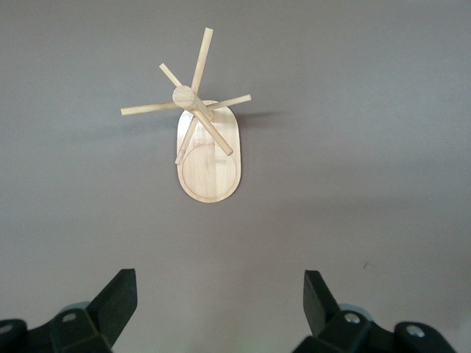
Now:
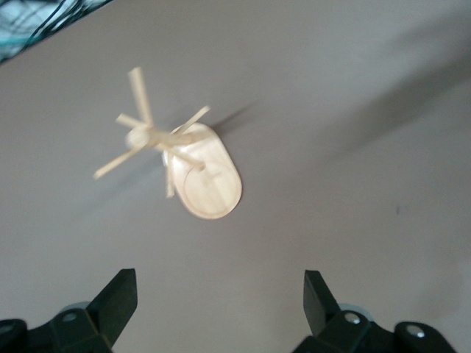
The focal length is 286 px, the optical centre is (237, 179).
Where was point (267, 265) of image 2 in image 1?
[228, 265]
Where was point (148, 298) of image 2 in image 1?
[101, 248]
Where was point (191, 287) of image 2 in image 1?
[148, 256]
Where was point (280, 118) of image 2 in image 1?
[302, 136]
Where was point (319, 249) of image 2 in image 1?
[282, 270]
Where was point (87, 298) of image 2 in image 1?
[40, 224]
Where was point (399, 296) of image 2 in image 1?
hidden
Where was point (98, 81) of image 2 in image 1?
[148, 21]
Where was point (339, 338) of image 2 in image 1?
on the gripper
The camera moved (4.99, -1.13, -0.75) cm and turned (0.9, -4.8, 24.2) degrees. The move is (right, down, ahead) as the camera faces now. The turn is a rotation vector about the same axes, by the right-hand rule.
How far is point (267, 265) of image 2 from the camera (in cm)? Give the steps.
In image 1: (228, 265)
Lens distortion: small
Corrected for the turn = (228, 265) rotated by (-0.9, 4.8, -24.2) degrees = (289, 261)
Shift in x = 289 - 267 = 22 px
Pixels from centre = 289 - 237 = 52 px
Depth = (focal length * move right - pixels from centre * move ahead) / shift = (286 * 4.99 - 52 * (-0.75)) / 22 = (1427.14 - (-39)) / 22 = 1466.14 / 22 = 66.6 cm
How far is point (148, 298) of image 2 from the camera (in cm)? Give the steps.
In image 1: (101, 248)
Lens distortion: small
Corrected for the turn = (101, 248) rotated by (-0.9, 4.8, -24.2) degrees = (168, 294)
Shift in x = 168 - 148 = 20 px
Pixels from centre = 168 - 237 = -69 px
Depth = (focal length * move right - pixels from centre * move ahead) / shift = (286 * 4.99 - (-69) * (-0.75)) / 20 = (1427.14 - 51.75) / 20 = 1375.39 / 20 = 68.8 cm
